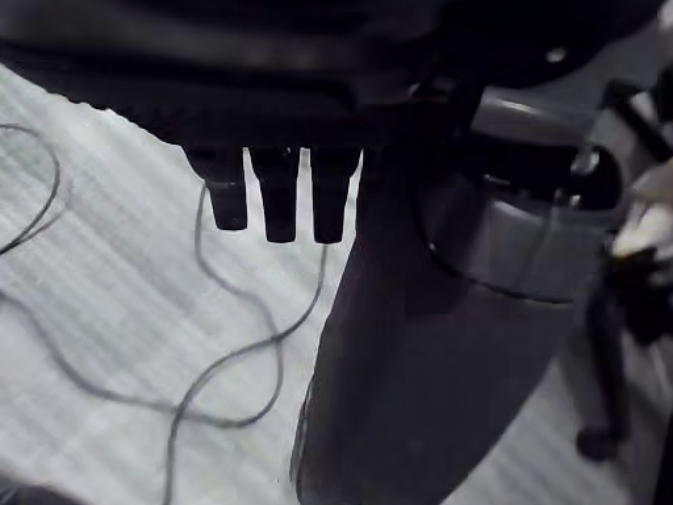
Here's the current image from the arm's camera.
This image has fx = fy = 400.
**Taking the spot at x=439, y=446 as the reference, how far behind it is the spot at x=233, y=347 in depth?**
22.1 in

**Taking the spot at x=78, y=304 as the reference, how far behind it is the spot at x=59, y=104 in depth?**
4.3 in

**Taking the spot at x=347, y=312 as the reference, how far behind it is the spot at x=17, y=104 in depth?**
23.6 in

**How much distance separates the camera from the spot at x=3, y=288?**
22.2 in

